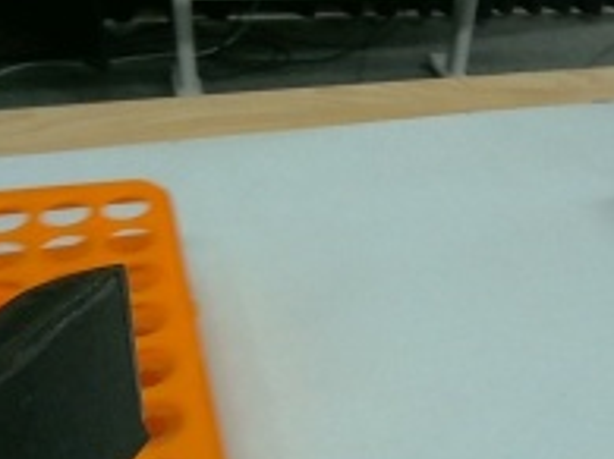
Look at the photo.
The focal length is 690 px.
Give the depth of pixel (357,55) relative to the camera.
Its depth is about 211 cm.
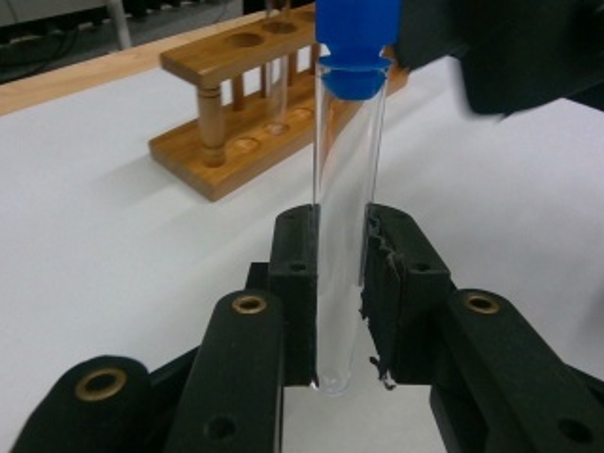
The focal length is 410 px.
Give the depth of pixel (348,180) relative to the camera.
Its depth is about 8 cm.
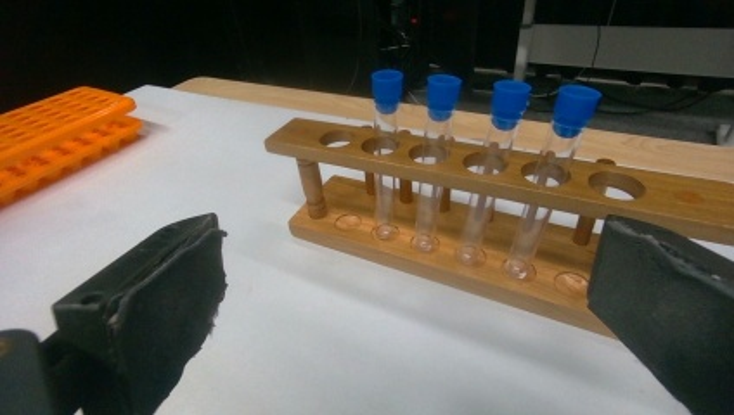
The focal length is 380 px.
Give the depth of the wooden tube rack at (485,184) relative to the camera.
Its depth is about 18 cm.
